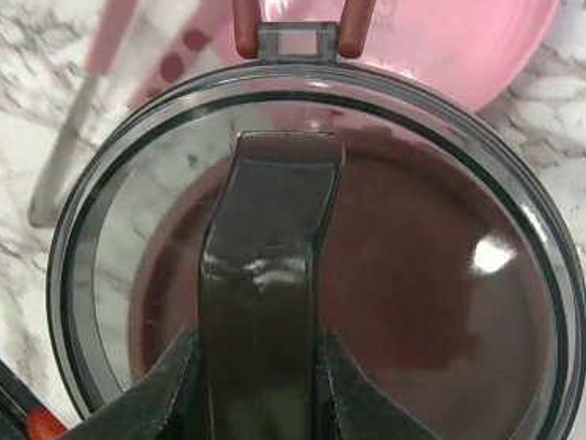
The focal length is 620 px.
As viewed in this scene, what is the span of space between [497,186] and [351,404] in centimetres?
7.9

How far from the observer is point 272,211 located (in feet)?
0.410

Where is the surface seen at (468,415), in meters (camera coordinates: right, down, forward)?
(0.051, 0.056, 0.173)

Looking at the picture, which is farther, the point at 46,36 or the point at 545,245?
the point at 46,36

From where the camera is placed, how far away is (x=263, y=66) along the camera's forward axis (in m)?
0.143

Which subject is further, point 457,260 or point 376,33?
point 376,33

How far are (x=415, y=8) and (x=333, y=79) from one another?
24.1cm

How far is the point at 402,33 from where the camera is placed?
14.14 inches

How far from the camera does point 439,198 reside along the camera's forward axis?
0.154m

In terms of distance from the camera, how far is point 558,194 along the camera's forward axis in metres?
0.338

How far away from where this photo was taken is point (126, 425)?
0.085 metres

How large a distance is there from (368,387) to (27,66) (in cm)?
41.8

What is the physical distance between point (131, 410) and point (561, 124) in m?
0.312

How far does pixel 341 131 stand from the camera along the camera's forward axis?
149 mm

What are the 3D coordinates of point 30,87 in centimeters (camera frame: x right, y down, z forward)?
(-18.5, -9.3, 44.0)

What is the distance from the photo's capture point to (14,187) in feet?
1.456

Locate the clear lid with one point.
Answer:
(464, 319)

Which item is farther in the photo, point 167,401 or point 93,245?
point 93,245
